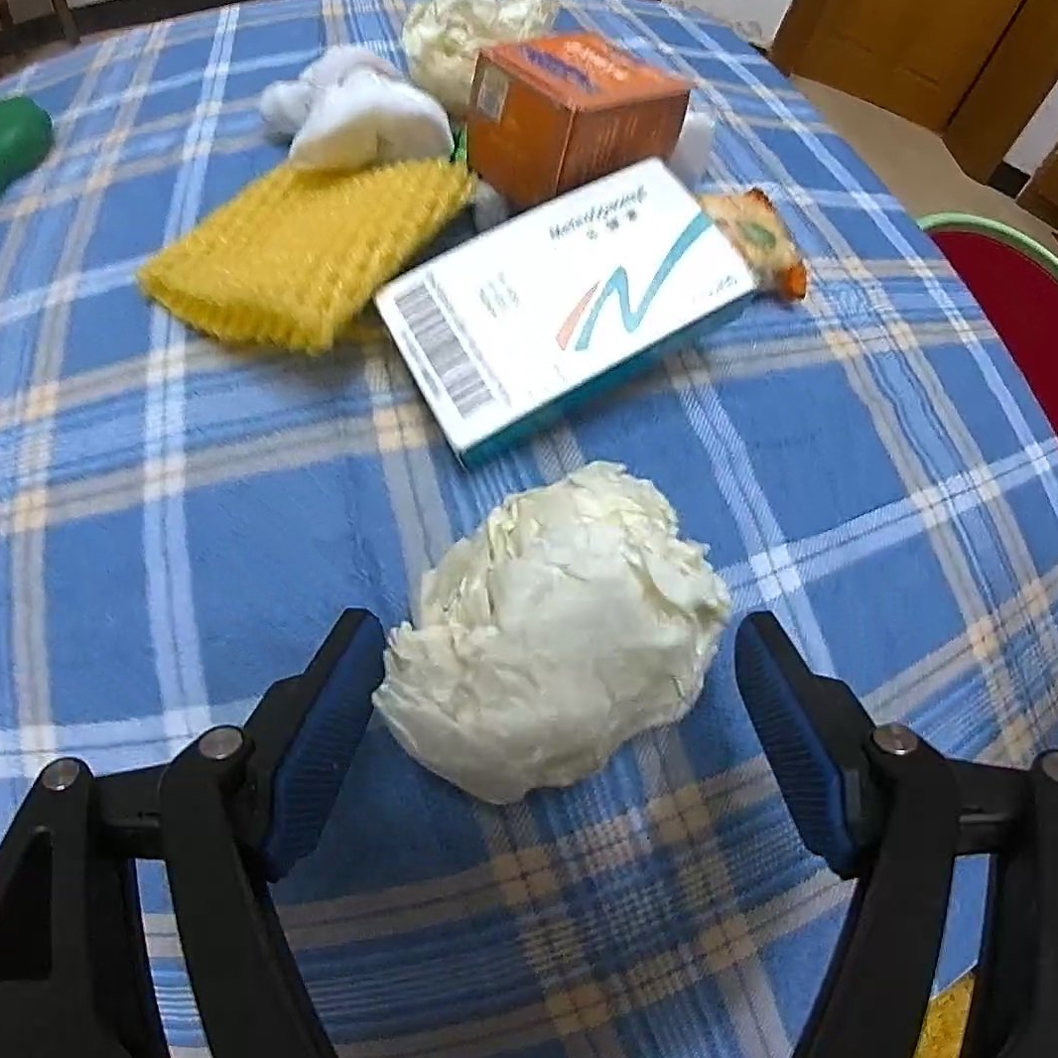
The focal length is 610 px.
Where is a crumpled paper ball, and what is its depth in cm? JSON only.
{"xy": [559, 633], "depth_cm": 9.7}
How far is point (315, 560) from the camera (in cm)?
13.5
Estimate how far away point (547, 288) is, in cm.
14.7
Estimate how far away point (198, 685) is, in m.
0.115
